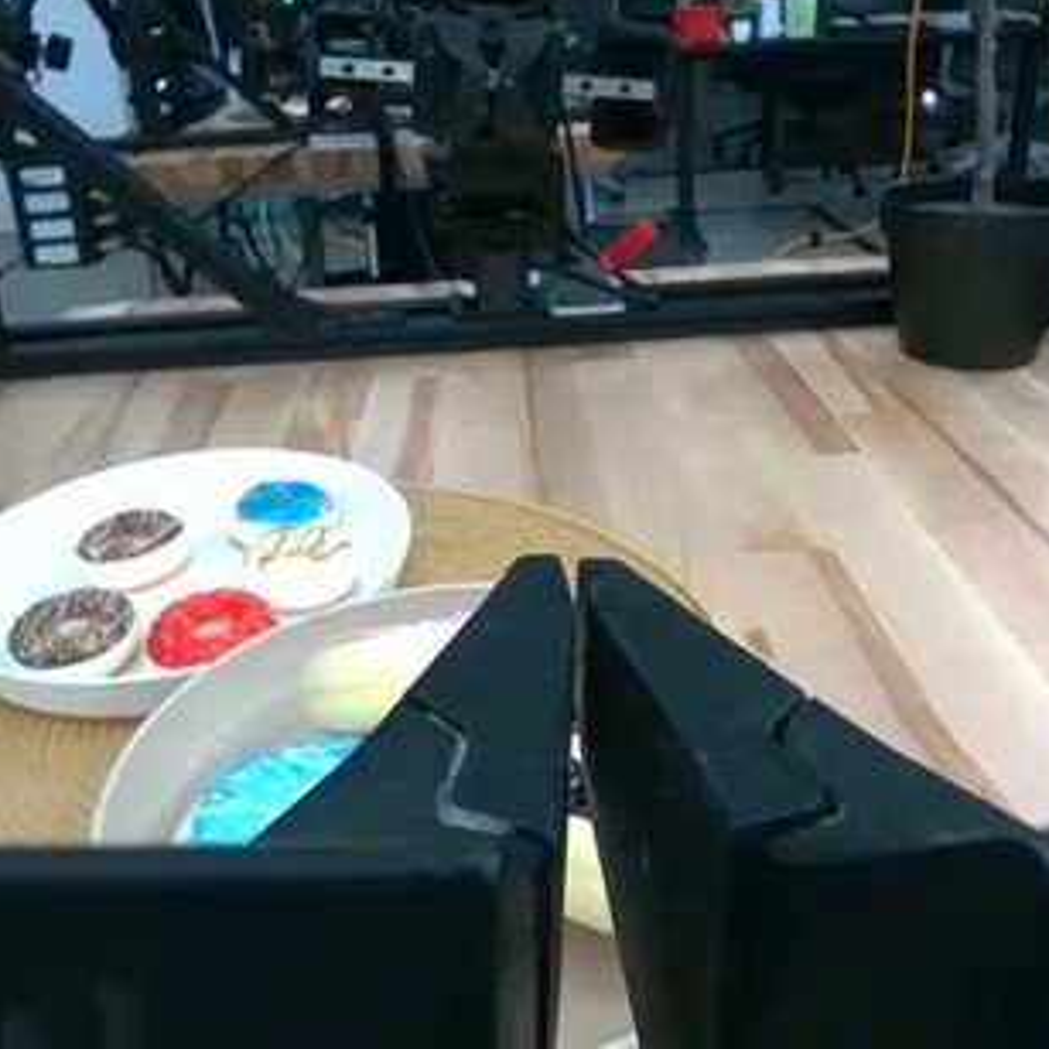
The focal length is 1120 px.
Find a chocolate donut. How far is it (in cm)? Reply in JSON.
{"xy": [73, 627], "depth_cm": 41.7}
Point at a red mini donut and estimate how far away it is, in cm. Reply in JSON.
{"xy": [220, 620], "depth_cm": 40.9}
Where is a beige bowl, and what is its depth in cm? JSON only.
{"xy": [234, 712], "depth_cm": 35.2}
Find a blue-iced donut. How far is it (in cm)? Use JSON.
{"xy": [264, 780], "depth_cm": 29.7}
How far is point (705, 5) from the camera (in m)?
3.643
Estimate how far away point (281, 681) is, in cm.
36.6
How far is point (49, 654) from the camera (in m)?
0.403
